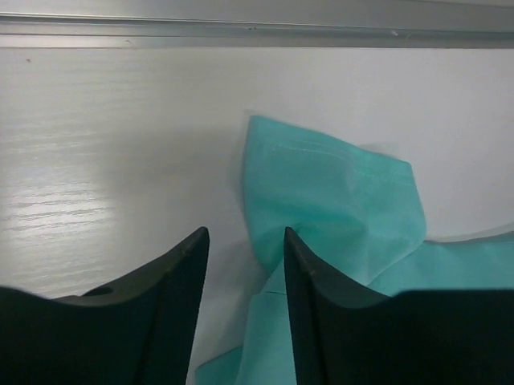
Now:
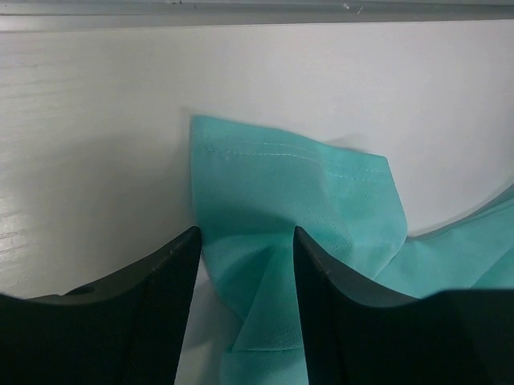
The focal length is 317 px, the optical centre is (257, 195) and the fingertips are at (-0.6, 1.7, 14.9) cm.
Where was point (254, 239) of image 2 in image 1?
[288, 214]
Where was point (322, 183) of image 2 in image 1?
[348, 178]
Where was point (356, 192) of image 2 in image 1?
[380, 189]
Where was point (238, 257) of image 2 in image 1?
[274, 227]
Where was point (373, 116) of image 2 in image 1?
[408, 129]
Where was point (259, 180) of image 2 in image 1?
[297, 169]
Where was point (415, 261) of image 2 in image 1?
[433, 262]
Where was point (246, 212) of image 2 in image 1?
[283, 192]
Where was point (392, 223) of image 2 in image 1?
[411, 221]
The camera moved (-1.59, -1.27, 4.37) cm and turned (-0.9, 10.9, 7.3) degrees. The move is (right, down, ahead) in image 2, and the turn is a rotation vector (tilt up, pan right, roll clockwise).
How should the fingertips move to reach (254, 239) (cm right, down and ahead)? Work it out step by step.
In image 1: (288, 214)
Lens distortion: small
Without the rotation = (288, 214) rotated by (0.9, -10.9, -7.3) degrees = (230, 209)
Shift in y = 209 - 239 = -30 px
Pixels from centre = 209 - 195 = 14 px
Depth = (focal length × move down - pixels from centre × move ahead) / shift = (317 × (-1.27) - 14 × 4.37) / (-30) = (-402.59 - 61.18) / (-30) = -463.77 / (-30) = 15.5 cm
Right of the camera = (x - centre x) × depth / focal length = (254 - 257) × 15.5 / 317 = -0.1 cm
Down from the camera = (y - centre y) × depth / focal length = (239 - 195) × 15.5 / 317 = 2.2 cm
From the fingertips = (right, down, depth) - fingertips = (-0.1, 2.2, 15.5) - (-0.6, 1.7, 14.9) = (0.5, 0.5, 0.6) cm
Would closing now pinch that exact spot? yes
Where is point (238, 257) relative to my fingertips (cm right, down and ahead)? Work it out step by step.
In image 1: (274, 227)
Lens distortion: small
Without the rotation = (274, 227) rotated by (0.9, -10.9, -7.3) degrees = (217, 224)
Shift in y = 224 - 257 = -33 px
Pixels from centre = 224 - 195 = 29 px
Depth = (focal length × move down - pixels from centre × move ahead) / shift = (317 × (-1.27) - 29 × 4.37) / (-33) = (-402.59 - 126.73) / (-33) = -529.32 / (-33) = 16.0 cm
Right of the camera = (x - centre x) × depth / focal length = (238 - 257) × 16.0 / 317 = -1.0 cm
Down from the camera = (y - centre y) × depth / focal length = (257 - 195) × 16.0 / 317 = 3.1 cm
From the fingertips = (right, down, depth) - fingertips = (-1.0, 3.1, 16.0) - (-0.6, 1.7, 14.9) = (-0.4, 1.4, 1.1) cm
Would closing now pinch that exact spot? no
